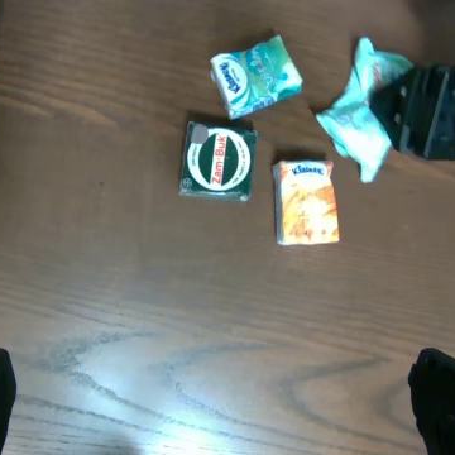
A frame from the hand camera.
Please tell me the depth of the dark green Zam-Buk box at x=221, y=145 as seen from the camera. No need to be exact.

Estimated at 36 cm.

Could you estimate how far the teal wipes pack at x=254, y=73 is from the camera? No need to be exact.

Depth: 36 cm.

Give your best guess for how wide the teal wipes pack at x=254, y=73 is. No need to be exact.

Close to 7 cm.

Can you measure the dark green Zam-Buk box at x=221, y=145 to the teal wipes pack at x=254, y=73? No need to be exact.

Just about 7 cm.

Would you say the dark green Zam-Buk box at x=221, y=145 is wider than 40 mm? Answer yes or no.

yes

